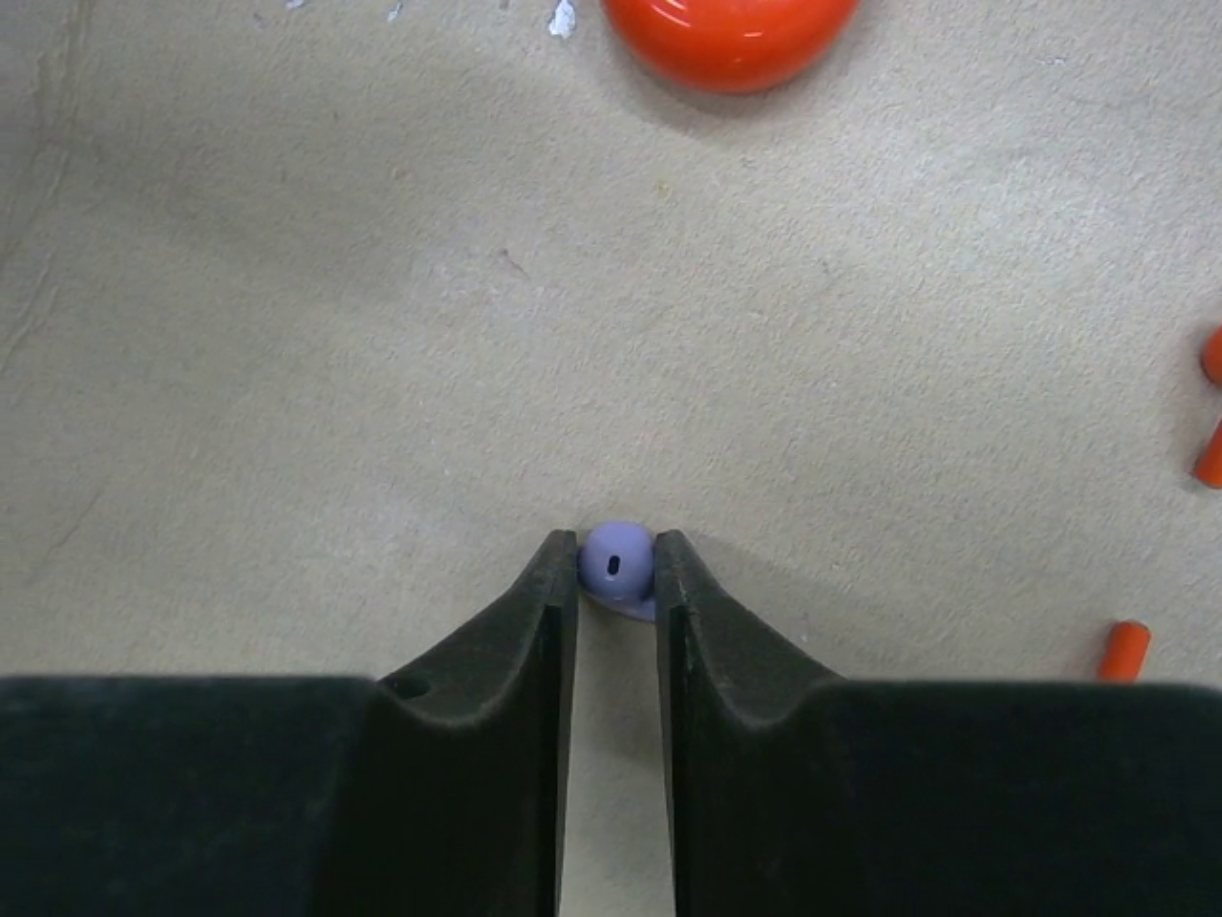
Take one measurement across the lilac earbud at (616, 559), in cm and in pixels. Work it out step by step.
Real size: about 1.7 cm
Endpoints: (616, 522), (616, 610)
Apparent size = 610 - 522 = 88 px
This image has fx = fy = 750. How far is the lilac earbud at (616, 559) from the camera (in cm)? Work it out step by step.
Distance = focal length * real size / apparent size = 750 * 1.7 / 88 = 14.5 cm
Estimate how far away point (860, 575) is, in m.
0.151
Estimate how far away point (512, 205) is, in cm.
14.8
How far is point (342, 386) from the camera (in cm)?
15.5
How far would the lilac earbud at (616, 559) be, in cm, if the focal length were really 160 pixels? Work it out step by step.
Distance = focal length * real size / apparent size = 160 * 1.7 / 88 = 3.1 cm
